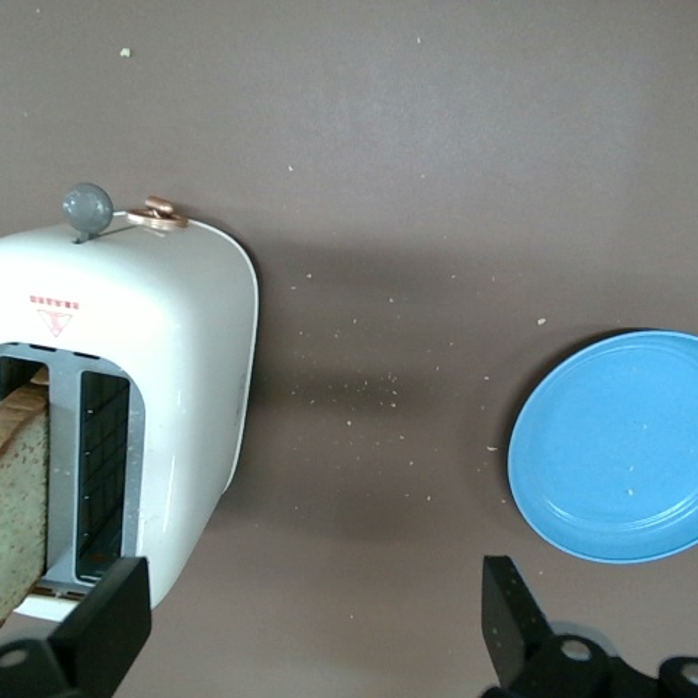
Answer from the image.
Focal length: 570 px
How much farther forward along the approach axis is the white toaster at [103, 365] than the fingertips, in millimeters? Roughly 118 mm.
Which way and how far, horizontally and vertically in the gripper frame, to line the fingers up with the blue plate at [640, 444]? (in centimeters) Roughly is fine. In gripper coordinates, pointing the fingers straight at the blue plate at [640, 444] calls for a shift of 24 cm to the right and 3 cm down.
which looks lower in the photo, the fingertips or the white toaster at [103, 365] In the photo, the fingertips appear lower than the white toaster at [103, 365].
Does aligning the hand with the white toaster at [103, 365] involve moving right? Nope.
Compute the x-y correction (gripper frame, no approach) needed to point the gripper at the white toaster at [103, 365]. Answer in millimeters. Move 113 mm to the left and 47 mm up.
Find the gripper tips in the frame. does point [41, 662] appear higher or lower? In the frame, point [41, 662] appears lower than the gripper tips.
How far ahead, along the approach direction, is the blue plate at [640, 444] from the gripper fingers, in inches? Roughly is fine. About 11 in along the axis.
